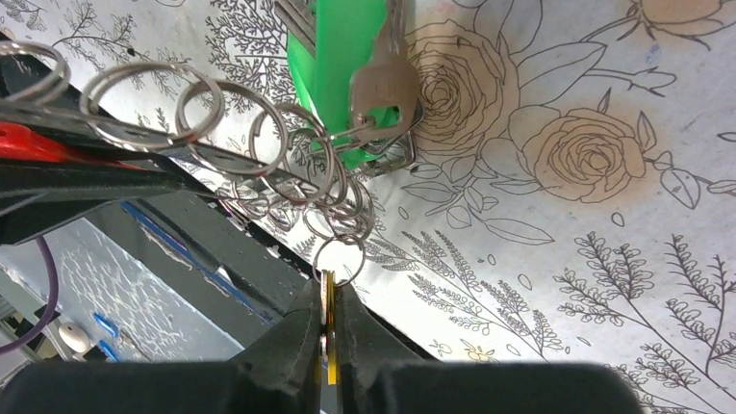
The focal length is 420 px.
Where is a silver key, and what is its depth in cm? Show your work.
Pixel: (386, 79)
Edge pixels: (356, 71), (416, 71)
Apparent size = 416 − 356 = 60 px
Physical size ≈ 1.7 cm
Depth = focal length × physical size / apparent size = 420 × 1.7 / 60 = 11.9 cm
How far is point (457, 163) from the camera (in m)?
0.129
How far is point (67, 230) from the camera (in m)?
0.373
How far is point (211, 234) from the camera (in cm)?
24.0
